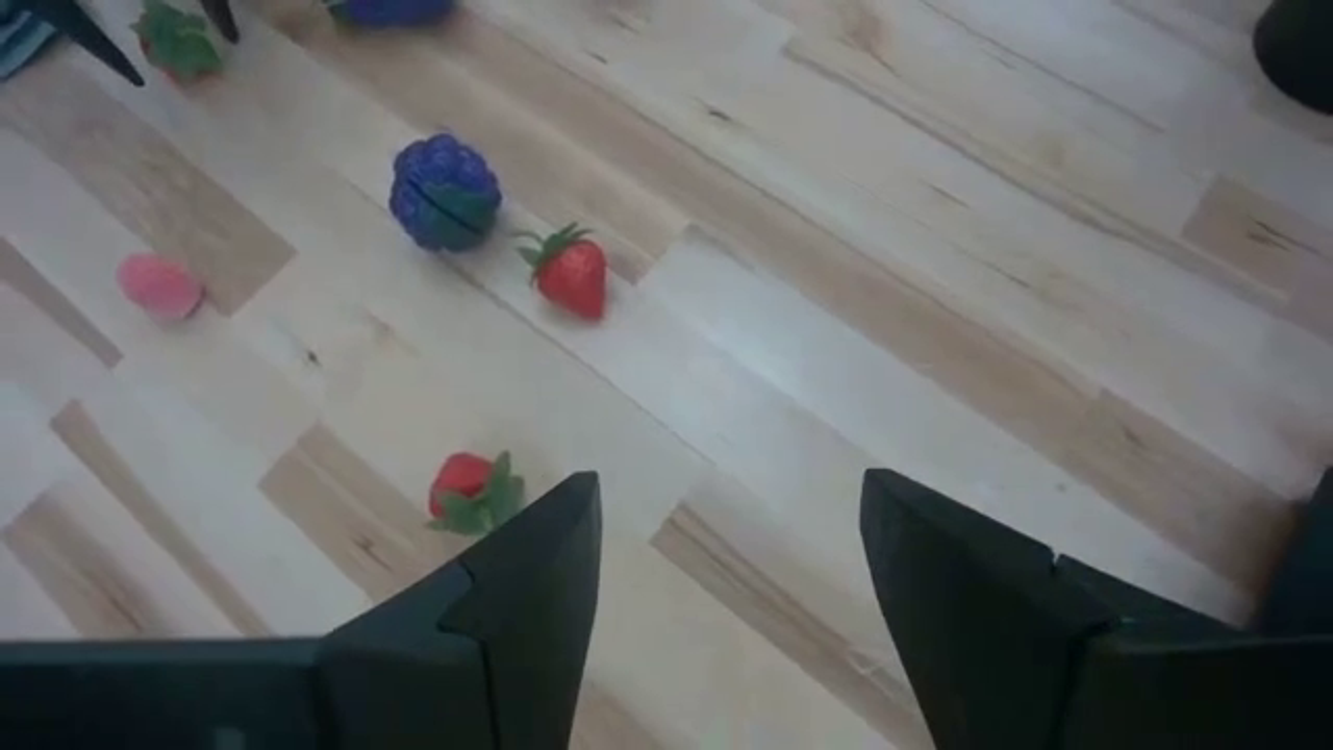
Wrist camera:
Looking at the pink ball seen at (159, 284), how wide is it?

It's about 2.5 cm across.

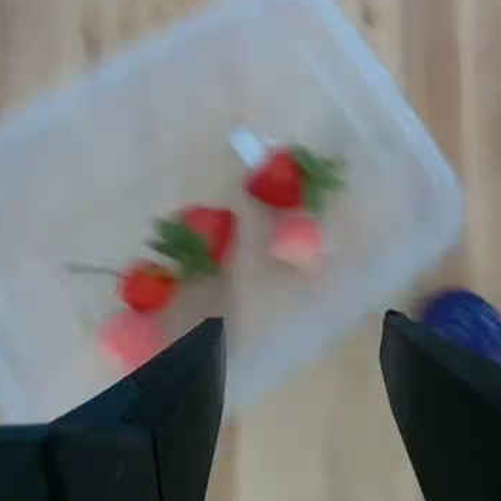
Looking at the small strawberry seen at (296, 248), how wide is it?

It's about 2.6 cm across.

